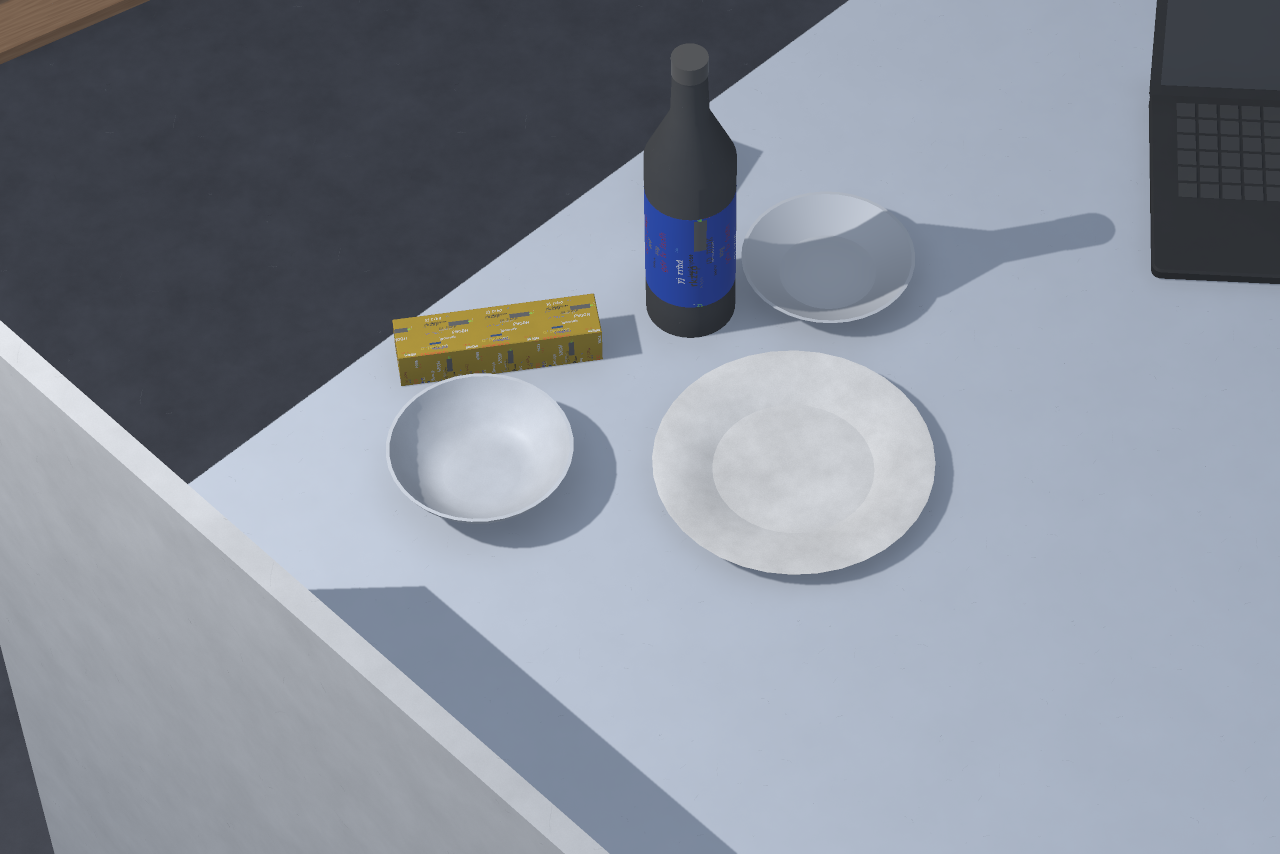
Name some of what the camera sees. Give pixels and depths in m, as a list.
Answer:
- bottle (690,208): 2.999 m
- bowl (479,448): 3.053 m

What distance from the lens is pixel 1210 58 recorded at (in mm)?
3260

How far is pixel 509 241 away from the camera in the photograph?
160.70 inches

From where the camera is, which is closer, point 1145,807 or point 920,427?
point 1145,807

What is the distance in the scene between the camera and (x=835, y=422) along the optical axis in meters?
3.065

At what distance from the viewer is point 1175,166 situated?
3.225m

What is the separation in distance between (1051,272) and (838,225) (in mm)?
187

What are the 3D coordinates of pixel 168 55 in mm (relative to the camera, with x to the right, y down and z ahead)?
(-543, -428, 4264)

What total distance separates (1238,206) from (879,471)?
42.6cm

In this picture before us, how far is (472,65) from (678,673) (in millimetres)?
1481

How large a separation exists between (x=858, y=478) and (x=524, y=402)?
28.2 cm

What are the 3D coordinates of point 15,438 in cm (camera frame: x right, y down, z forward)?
(-44.9, 0.8, 266.1)

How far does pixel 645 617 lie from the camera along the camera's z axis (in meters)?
2.950

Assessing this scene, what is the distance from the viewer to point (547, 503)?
302.2 centimetres

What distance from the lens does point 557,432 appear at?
3.033 meters

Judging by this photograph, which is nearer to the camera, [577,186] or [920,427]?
[920,427]

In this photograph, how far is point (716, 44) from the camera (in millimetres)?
4264
